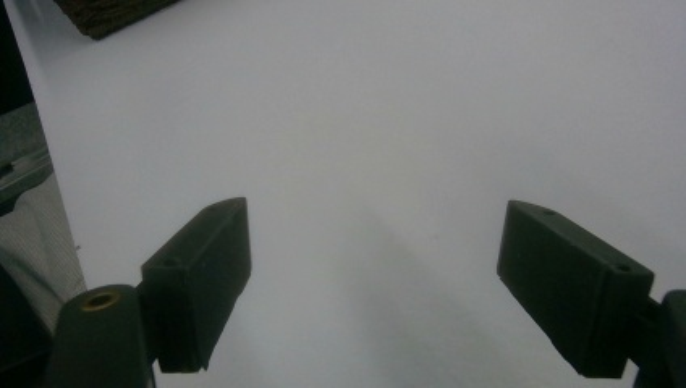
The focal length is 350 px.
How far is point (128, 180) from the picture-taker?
24.0cm

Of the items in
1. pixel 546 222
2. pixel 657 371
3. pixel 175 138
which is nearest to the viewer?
pixel 657 371

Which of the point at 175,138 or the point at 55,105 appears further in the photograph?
the point at 55,105

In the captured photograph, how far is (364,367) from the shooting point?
6.25 inches

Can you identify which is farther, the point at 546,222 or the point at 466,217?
the point at 466,217

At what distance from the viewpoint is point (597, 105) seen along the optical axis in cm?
22.5

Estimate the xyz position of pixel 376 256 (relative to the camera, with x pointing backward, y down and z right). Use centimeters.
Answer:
(-18.8, 3.3, 1.8)

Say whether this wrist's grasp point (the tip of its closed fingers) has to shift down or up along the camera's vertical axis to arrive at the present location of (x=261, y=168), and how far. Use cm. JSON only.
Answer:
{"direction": "up", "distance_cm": 2.3}

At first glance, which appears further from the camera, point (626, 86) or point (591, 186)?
point (626, 86)

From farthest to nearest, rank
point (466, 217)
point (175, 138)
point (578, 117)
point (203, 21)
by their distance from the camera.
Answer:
point (203, 21), point (175, 138), point (578, 117), point (466, 217)

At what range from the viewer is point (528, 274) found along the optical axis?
0.089 m

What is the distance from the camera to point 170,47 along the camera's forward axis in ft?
1.040

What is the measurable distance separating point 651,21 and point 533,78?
10.8 centimetres

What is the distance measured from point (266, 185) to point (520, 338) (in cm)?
16.0

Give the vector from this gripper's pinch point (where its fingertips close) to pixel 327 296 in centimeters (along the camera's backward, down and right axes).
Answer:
(-6.7, 4.6, -1.6)

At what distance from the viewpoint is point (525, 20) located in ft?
0.919

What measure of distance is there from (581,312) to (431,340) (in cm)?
10.0

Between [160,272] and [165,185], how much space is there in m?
0.192

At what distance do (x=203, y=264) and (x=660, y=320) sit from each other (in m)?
0.086

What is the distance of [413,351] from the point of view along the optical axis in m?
0.160

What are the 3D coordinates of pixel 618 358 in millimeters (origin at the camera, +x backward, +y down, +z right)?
(-70, 33, 56)

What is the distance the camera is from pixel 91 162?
0.829 ft

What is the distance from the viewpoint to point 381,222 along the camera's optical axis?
0.652 feet

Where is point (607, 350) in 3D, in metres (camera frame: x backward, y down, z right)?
(-0.070, 0.031, 0.053)

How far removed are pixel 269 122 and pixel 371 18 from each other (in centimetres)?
13.8

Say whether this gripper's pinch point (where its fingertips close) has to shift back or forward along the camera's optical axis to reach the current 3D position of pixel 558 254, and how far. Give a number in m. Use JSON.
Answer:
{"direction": "back", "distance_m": 0.034}

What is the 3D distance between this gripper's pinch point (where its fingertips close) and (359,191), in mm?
99
